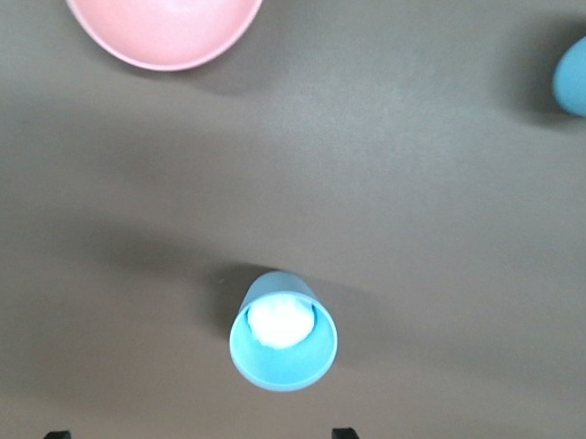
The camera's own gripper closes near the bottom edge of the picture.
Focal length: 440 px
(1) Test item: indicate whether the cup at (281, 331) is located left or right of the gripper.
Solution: Right.
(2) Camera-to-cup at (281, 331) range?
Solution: 372 mm.
